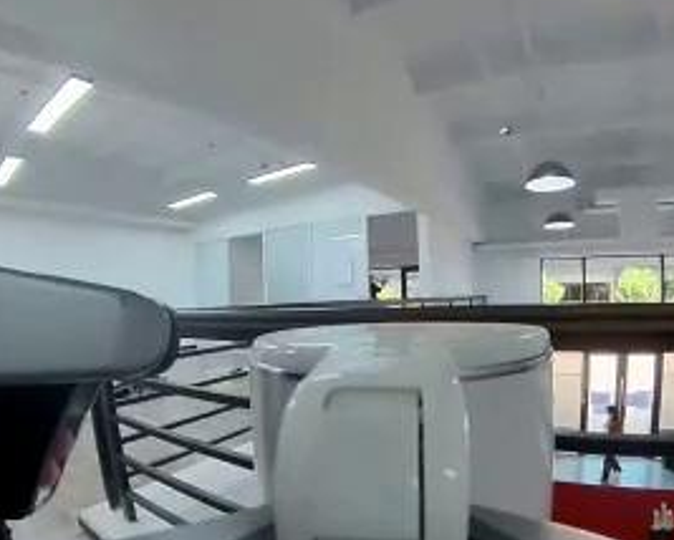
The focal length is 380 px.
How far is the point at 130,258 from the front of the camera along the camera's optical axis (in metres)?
6.681

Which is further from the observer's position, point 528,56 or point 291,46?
point 528,56

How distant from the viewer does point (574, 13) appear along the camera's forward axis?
278.0 cm

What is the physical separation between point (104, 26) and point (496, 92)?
4.025m

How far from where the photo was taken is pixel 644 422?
17.363 feet

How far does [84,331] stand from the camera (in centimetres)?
9.3

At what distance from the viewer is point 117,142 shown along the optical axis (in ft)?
18.276

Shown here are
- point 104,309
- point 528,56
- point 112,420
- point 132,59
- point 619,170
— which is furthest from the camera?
point 619,170

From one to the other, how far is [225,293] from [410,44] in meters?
5.291

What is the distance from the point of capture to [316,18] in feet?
9.090

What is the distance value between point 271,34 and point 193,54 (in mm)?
696

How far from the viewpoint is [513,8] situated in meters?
2.896

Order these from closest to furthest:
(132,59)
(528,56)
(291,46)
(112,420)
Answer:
(112,420), (132,59), (291,46), (528,56)

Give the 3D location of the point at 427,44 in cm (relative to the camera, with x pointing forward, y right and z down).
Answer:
(357.0, 86.1, -232.3)

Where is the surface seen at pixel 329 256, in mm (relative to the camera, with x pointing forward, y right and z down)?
(6036, -123, -223)

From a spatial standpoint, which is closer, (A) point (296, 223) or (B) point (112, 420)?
(B) point (112, 420)

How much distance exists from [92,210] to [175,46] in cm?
517.1

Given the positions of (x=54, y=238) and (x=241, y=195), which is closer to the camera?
(x=54, y=238)

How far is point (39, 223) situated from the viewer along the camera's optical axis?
17.844 feet

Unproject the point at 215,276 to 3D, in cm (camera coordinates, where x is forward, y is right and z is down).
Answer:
(731.2, -234.2, 9.6)

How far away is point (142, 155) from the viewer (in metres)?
6.117

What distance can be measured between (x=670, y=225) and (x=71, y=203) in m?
9.640

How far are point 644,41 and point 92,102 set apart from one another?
621.8 centimetres
